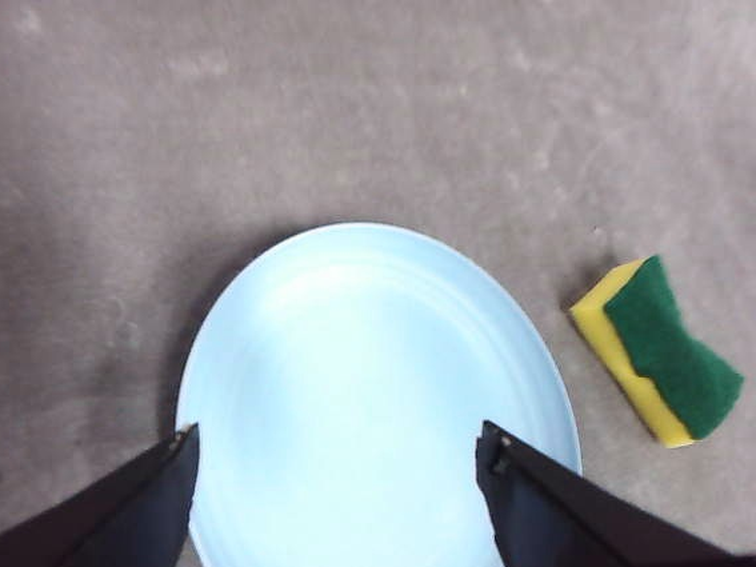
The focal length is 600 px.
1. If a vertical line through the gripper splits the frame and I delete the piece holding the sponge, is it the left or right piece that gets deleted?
Right.
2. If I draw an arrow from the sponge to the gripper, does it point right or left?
Left.
